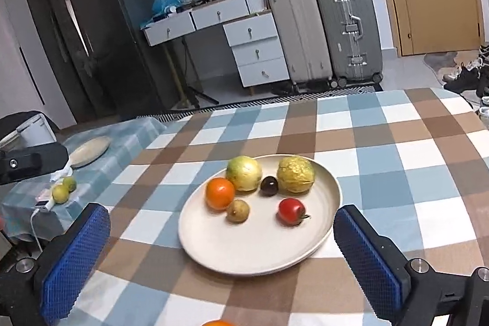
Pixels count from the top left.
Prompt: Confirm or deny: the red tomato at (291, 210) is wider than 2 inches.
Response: no

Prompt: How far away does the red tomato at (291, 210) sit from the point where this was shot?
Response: 11.3 inches

